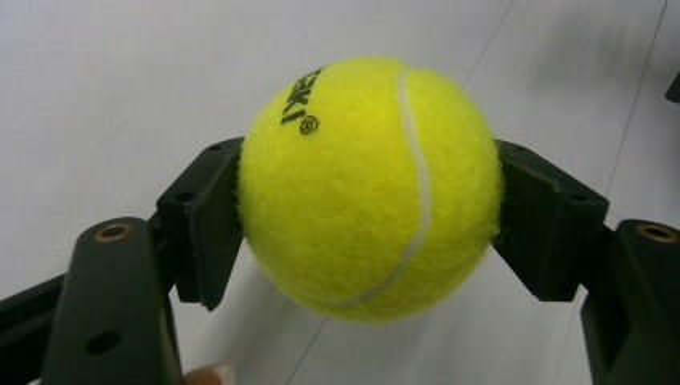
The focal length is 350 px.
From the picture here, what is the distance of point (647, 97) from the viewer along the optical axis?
0.703 feet

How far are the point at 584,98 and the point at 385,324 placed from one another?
0.589ft

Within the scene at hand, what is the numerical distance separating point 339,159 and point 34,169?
136 millimetres

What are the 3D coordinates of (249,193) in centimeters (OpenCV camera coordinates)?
(-2.3, 0.0, 8.8)

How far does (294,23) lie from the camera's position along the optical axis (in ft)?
0.619

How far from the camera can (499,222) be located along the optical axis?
99 millimetres

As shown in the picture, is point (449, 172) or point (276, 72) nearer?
point (449, 172)

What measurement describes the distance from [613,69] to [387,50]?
0.490 ft

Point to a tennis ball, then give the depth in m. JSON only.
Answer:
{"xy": [369, 188], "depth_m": 0.075}

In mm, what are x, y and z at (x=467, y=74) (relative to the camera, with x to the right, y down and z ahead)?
(72, -67, 197)

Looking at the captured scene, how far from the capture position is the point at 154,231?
77 millimetres

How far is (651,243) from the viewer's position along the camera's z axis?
0.220 ft

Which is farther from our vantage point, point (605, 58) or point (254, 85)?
point (605, 58)

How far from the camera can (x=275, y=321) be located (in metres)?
0.132

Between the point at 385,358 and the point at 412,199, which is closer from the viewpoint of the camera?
the point at 412,199

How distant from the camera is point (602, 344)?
6.9 centimetres

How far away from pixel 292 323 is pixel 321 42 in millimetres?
142

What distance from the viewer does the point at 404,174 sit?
0.245ft
